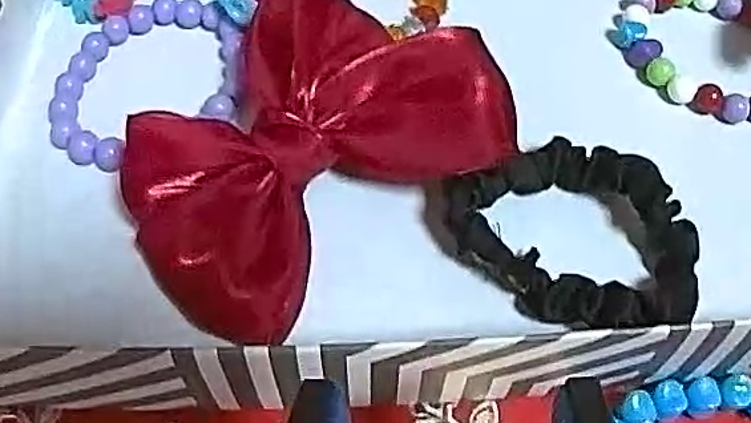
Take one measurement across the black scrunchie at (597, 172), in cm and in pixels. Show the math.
Physical size ~ 6.6 cm
Edges: (448, 233), (697, 233)
Size in the image = 697 - 448 = 249 px
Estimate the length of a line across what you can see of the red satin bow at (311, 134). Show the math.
Physical size ~ 10.2 cm
Edges: (151, 265), (444, 27)
Size in the image = sqrt((444 - 151)**2 + (265 - 27)**2) = 377 px
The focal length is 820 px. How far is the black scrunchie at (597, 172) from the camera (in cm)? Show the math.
Distance from the camera = focal length * physical size / size in the image = 820 * 6.6 / 249 = 21.7 cm
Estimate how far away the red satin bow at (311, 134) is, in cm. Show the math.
Distance from the camera = focal length * physical size / size in the image = 820 * 10.2 / 377 = 22.2 cm
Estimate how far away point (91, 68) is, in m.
0.238
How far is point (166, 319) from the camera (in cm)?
19.5
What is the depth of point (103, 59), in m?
0.245
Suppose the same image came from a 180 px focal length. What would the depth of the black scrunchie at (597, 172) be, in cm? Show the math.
Distance from the camera = focal length * physical size / size in the image = 180 * 6.6 / 249 = 4.8 cm
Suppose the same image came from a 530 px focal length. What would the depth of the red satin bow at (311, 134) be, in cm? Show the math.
Distance from the camera = focal length * physical size / size in the image = 530 * 10.2 / 377 = 14.3 cm
